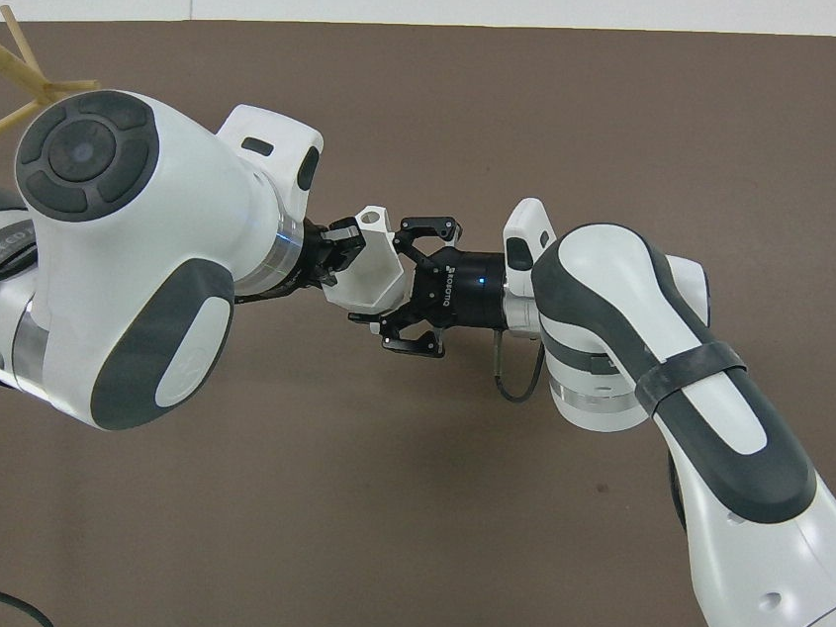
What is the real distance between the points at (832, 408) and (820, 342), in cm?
8.4
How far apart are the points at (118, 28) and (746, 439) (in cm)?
92.8
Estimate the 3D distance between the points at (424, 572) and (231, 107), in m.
0.645
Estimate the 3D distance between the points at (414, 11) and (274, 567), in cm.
73.4
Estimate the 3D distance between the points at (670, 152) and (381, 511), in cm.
59.0
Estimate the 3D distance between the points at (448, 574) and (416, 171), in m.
0.510
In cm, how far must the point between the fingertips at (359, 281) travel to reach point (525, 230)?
21.0
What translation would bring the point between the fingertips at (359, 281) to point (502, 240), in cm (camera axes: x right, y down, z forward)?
15.5, -6.5, 15.7
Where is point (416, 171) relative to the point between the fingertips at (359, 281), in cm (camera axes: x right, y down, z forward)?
4.3, -15.6, 16.4
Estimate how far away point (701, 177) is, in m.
0.876
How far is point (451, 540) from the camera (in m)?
0.835
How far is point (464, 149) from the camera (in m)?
0.876
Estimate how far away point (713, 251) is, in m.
0.861
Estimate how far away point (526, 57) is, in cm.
88.2
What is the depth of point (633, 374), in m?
0.434
